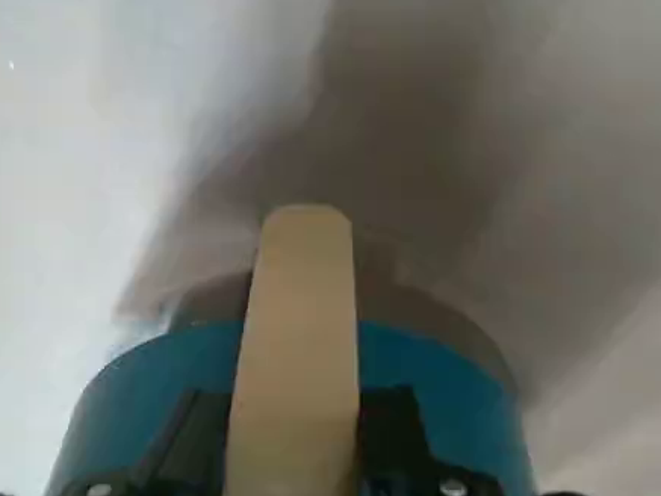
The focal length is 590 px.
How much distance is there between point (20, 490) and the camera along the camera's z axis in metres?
0.39

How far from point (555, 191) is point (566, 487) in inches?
8.85

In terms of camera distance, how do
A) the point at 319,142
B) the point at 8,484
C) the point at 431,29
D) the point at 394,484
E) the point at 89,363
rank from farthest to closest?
1. the point at 8,484
2. the point at 89,363
3. the point at 319,142
4. the point at 431,29
5. the point at 394,484

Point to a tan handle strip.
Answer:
[292,375]

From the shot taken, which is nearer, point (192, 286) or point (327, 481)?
point (327, 481)

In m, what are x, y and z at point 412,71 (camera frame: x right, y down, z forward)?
(0.028, -0.061, 0.200)

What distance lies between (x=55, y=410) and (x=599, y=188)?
1.001 feet

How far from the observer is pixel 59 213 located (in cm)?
24.5

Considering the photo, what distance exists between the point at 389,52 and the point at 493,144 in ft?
0.17

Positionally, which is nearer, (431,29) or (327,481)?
(327,481)

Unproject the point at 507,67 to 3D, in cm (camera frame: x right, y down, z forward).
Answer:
(6.0, -6.2, 19.7)

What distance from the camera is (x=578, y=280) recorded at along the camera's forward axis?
25.6 cm

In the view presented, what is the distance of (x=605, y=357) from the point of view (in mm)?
287

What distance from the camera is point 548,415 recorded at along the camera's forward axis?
0.32 m

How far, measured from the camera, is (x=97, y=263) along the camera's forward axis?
0.26 metres

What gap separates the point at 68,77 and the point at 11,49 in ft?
0.07

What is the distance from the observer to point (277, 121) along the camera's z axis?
0.21m

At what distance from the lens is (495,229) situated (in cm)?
24.1
